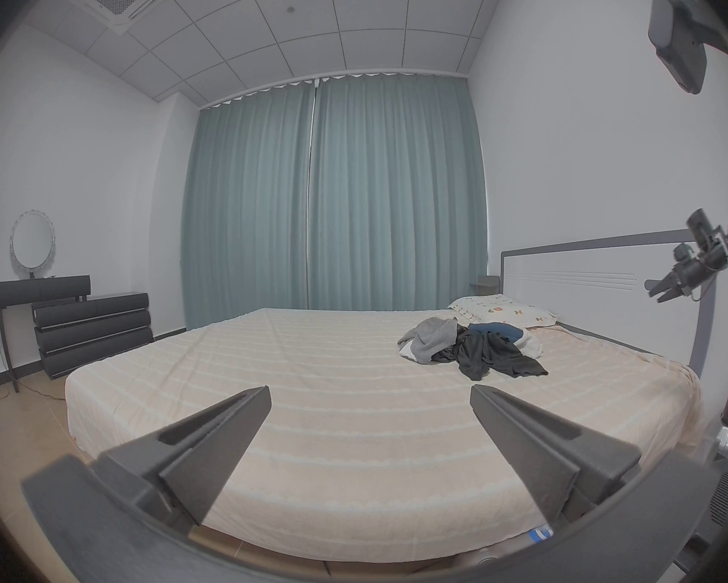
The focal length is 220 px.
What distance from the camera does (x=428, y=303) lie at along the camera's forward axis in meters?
1.931

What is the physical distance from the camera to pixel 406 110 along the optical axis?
1.751m

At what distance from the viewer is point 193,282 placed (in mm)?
2109

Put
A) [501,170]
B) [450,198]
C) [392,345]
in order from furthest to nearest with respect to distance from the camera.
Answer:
[450,198], [501,170], [392,345]

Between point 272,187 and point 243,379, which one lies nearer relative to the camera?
point 243,379

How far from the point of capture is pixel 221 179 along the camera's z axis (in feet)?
6.415

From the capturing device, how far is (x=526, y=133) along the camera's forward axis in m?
1.026

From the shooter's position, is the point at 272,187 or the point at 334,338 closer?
the point at 334,338

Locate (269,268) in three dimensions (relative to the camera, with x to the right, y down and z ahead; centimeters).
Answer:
(-92.1, -22.2, 199.7)

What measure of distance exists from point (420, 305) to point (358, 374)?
55.78 inches

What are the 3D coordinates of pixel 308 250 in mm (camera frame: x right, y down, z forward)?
(-513, -381, 1955)

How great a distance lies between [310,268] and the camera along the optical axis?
1.972 meters

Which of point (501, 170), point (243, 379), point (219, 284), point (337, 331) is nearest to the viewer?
point (243, 379)

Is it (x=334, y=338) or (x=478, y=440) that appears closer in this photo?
(x=478, y=440)

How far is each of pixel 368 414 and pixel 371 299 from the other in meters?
1.532

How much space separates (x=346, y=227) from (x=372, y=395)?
5.382 feet

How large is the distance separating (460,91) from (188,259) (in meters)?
3.598

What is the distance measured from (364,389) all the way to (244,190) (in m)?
2.274

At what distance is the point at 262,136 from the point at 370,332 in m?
2.308

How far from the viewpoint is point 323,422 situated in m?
0.412

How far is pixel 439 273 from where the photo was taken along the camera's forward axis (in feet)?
6.268

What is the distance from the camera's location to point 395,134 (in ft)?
5.867

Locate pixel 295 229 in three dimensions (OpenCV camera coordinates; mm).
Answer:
(-643, -578, 1943)
